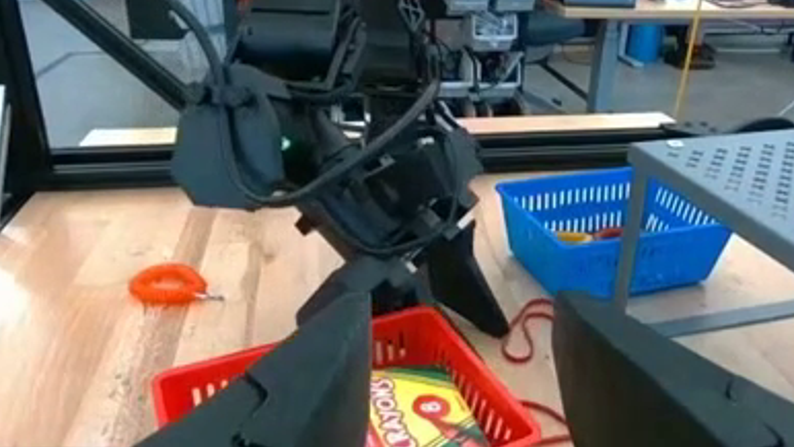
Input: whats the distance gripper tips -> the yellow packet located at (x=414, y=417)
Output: 8.6 inches
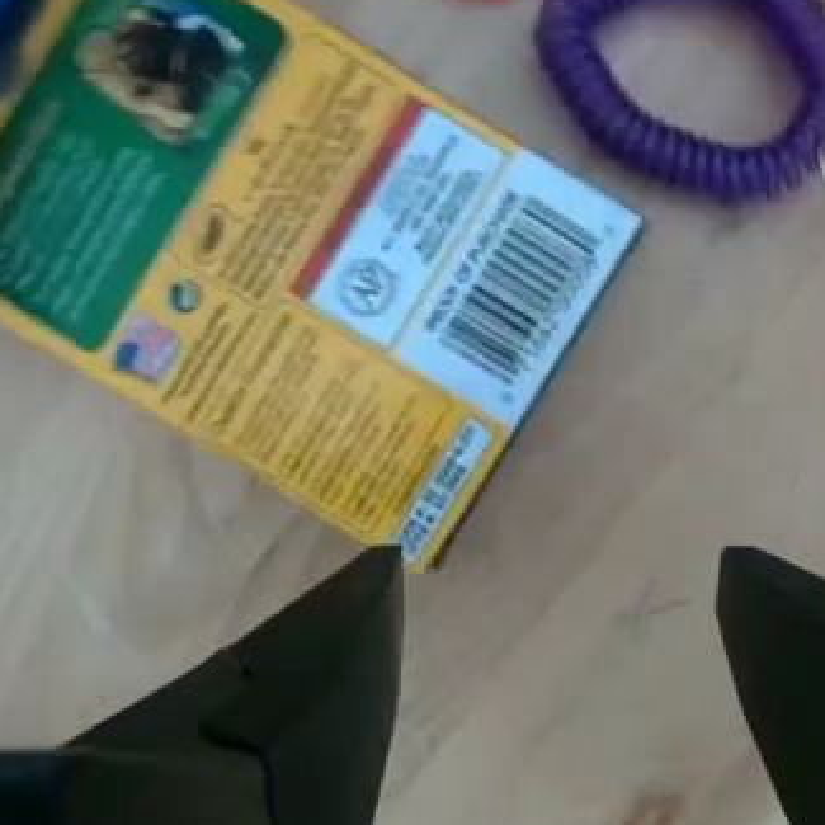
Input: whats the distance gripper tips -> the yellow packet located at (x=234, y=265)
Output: 2.9 inches
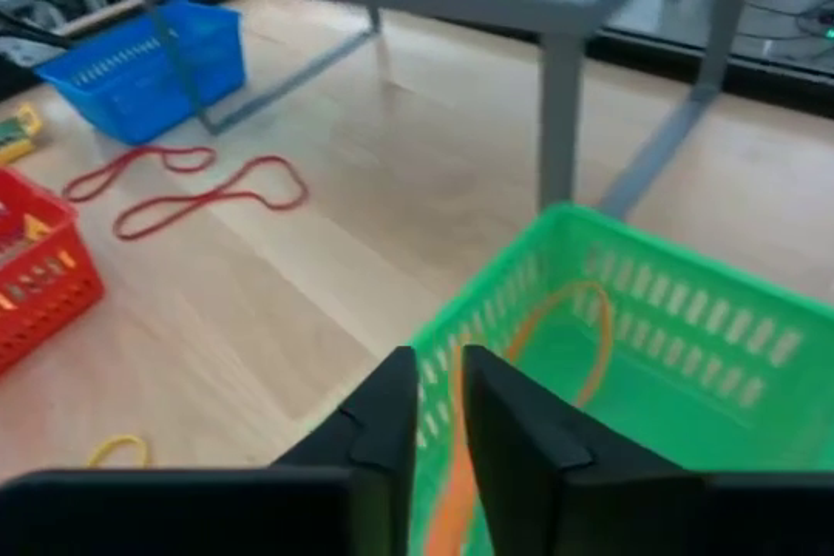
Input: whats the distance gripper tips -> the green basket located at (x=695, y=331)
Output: 5.2 inches
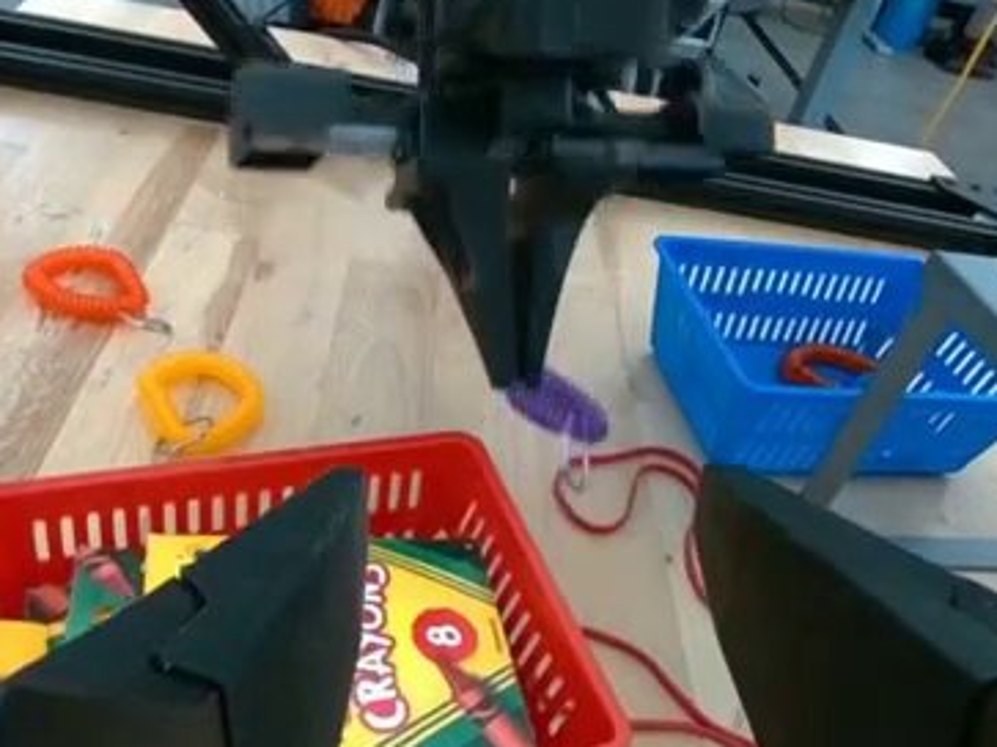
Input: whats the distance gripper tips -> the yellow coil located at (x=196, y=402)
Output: 10.8 inches
